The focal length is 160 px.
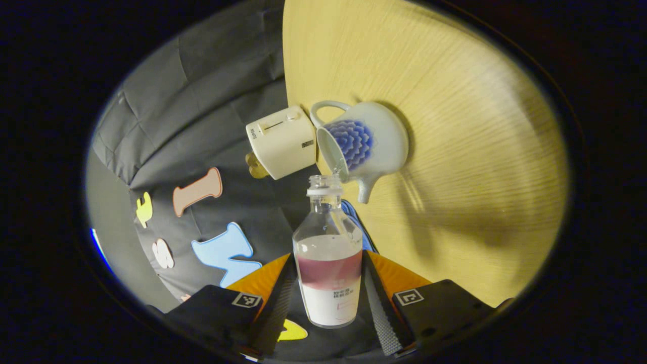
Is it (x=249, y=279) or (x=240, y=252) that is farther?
(x=240, y=252)

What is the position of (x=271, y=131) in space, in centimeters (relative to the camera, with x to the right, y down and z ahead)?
(-12.9, -14.5, 35.0)

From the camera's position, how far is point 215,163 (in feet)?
1.909

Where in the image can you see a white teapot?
(374, 141)

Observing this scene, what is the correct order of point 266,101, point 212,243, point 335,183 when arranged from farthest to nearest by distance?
1. point 266,101
2. point 212,243
3. point 335,183

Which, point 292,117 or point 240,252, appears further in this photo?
point 240,252

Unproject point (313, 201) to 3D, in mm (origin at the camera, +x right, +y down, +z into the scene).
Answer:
(-9, 16, 128)

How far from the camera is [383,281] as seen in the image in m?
0.083

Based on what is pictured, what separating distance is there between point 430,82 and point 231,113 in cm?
81.0

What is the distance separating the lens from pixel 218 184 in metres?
0.565

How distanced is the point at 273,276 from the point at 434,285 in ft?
0.354

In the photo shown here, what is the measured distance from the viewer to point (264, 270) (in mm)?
101

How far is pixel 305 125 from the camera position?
0.359 metres

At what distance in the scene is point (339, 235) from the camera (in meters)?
0.115

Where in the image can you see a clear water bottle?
[328,263]

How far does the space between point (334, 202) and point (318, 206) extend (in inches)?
0.54

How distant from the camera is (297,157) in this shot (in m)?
0.442

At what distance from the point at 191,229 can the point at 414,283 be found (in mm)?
789

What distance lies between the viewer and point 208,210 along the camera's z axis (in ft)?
1.743
